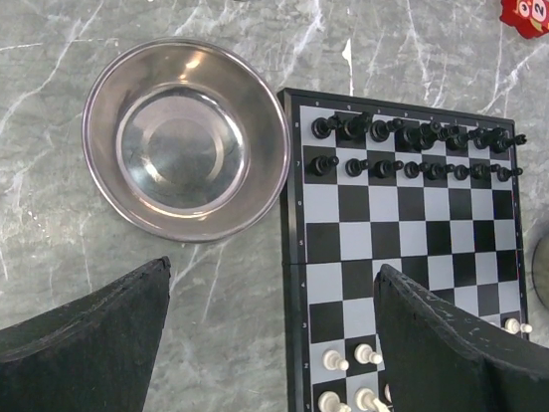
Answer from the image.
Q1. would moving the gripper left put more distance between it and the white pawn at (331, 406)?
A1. yes

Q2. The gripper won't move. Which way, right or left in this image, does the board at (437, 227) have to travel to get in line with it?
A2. left

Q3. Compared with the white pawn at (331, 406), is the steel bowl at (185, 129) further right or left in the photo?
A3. left

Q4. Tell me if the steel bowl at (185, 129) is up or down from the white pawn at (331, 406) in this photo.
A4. up

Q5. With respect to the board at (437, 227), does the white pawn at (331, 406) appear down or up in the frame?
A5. down

